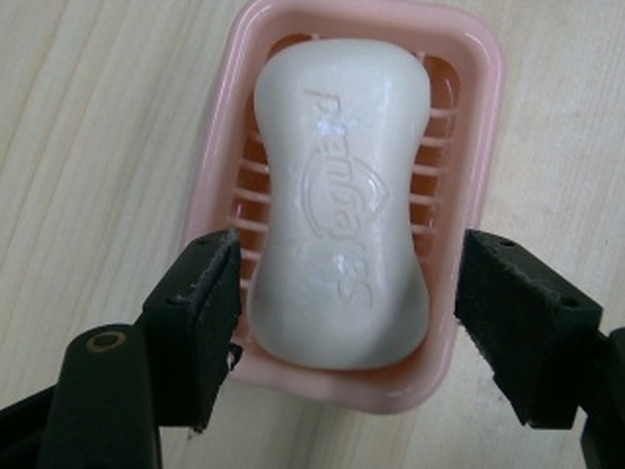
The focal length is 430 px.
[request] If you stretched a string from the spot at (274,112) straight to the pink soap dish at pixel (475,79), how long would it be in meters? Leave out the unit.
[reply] 0.062
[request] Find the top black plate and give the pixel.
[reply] Can't see any top black plate
